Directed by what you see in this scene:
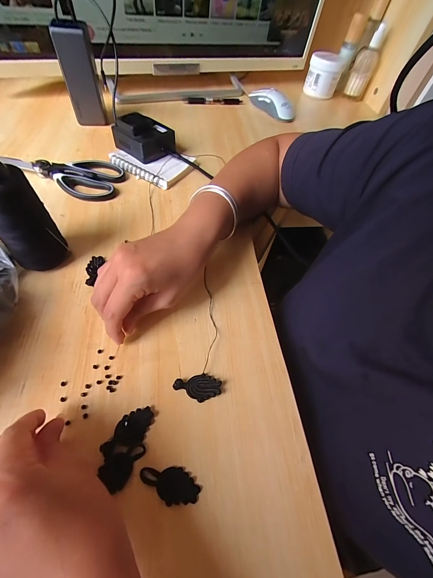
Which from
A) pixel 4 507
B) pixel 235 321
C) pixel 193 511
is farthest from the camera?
pixel 235 321

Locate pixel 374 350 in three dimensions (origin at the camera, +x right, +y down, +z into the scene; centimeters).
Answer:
(13.4, 5.2, 21.3)

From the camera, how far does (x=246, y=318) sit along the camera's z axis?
278 millimetres

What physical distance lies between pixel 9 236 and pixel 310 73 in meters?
0.810

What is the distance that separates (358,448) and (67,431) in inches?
9.34

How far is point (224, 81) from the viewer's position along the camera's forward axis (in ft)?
2.147

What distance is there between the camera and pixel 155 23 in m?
0.512

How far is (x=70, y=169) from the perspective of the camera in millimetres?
373

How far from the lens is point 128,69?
1.777ft

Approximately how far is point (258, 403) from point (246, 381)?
0.021 m

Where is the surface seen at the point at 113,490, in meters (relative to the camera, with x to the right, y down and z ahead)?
(-0.075, 0.146, 0.182)

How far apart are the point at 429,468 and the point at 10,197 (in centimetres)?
37.8

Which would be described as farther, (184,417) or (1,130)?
(1,130)

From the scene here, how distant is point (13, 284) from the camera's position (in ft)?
0.768

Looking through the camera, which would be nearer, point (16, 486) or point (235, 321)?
point (16, 486)

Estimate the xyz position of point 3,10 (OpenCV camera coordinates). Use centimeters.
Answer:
(-35.6, -46.7, 42.0)

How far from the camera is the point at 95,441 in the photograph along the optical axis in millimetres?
198

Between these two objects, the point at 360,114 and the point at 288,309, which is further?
the point at 360,114

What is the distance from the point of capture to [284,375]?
247 mm

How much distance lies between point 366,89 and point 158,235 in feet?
2.640

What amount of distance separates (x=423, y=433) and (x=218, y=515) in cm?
15.5

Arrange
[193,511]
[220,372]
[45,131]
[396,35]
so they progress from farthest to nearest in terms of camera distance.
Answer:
[396,35]
[45,131]
[220,372]
[193,511]

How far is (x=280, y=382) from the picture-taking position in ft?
0.793
